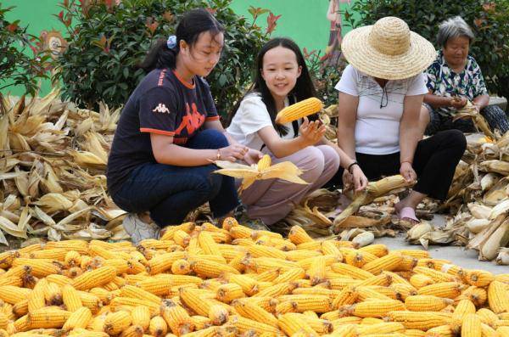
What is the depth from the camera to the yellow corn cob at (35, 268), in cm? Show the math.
Edges: (13, 266), (60, 269)
Actual size parallel to the image plane ≈ 21.1 cm
Apparent size = √((60 − 13)² + (269 − 266)²) = 47 px
Focal length ≈ 710 px
Depth = focal length × actual size / apparent size = 710 × 21.1 / 47 = 318.7 cm
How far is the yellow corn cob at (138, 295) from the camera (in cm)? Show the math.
Edges: (120, 289), (161, 298)
Actual size parallel to the image plane ≈ 17.0 cm
Apparent size = √((161 − 120)² + (298 − 289)²) = 42 px
Depth = focal length × actual size / apparent size = 710 × 17.0 / 42 = 287.4 cm
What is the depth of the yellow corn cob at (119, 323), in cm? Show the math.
Edges: (104, 323), (131, 323)
Actual size parallel to the image plane ≈ 9.9 cm
Apparent size = 131 − 104 = 27 px
Depth = focal length × actual size / apparent size = 710 × 9.9 / 27 = 260.3 cm
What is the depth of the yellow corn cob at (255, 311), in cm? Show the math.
Edges: (232, 303), (278, 323)
Actual size parallel to the image plane ≈ 18.9 cm
Apparent size = √((278 − 232)² + (323 − 303)²) = 50 px
Depth = focal length × actual size / apparent size = 710 × 18.9 / 50 = 268.4 cm
